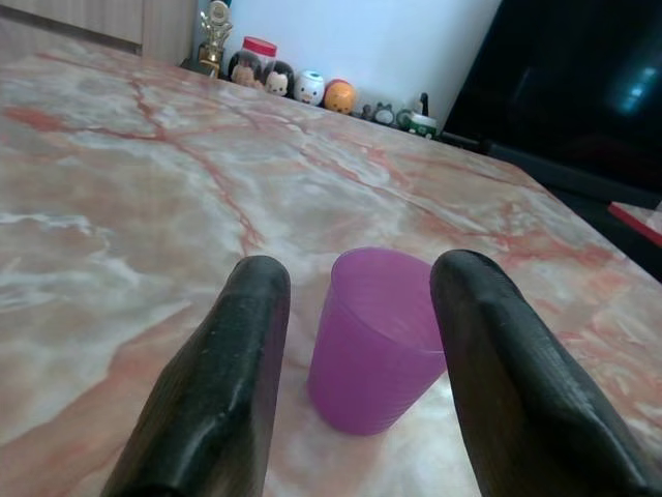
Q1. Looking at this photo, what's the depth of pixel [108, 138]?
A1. 0.428 metres

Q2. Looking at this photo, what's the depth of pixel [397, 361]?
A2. 0.176 metres

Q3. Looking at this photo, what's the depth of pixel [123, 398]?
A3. 0.203 metres

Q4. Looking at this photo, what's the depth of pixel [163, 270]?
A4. 0.287 metres

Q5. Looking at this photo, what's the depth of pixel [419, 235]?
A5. 0.457 metres

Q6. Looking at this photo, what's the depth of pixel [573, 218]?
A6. 0.703 metres

